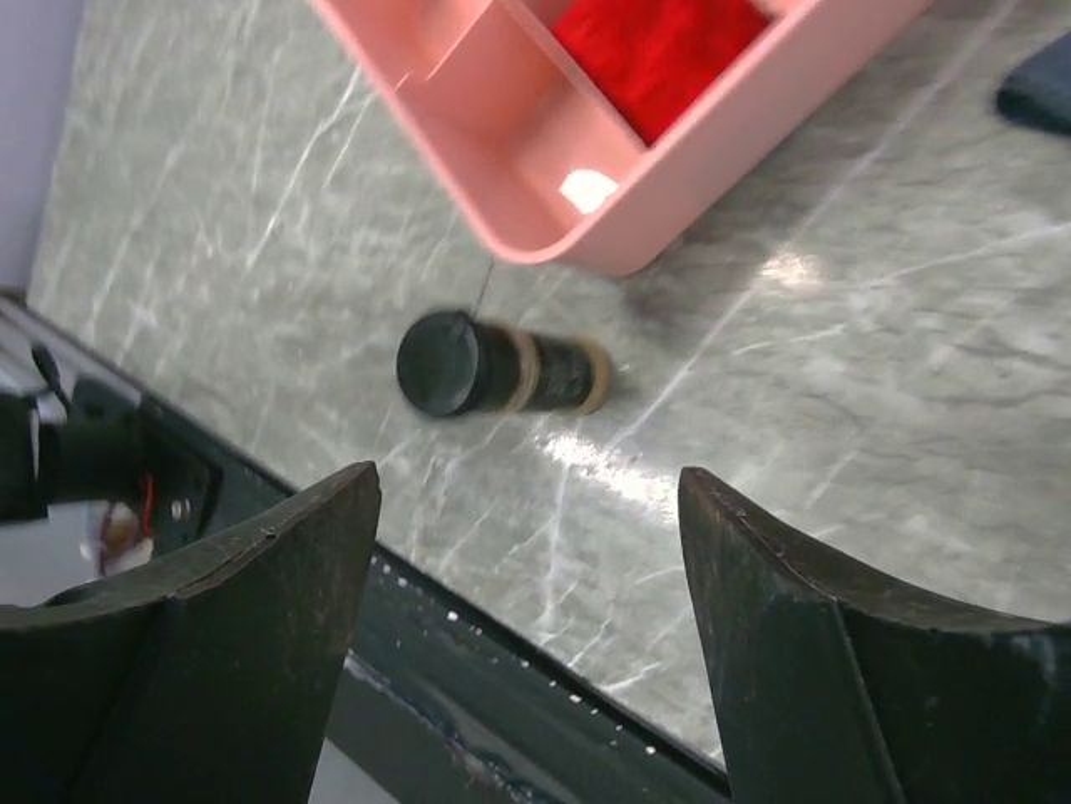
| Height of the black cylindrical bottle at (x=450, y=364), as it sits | 0.107 m |
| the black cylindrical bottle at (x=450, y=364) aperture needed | 0.031 m |
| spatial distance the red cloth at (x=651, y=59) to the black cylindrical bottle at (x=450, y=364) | 0.135 m |
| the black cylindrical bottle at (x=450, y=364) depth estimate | 0.227 m |
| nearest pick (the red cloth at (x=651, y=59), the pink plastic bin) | the red cloth |
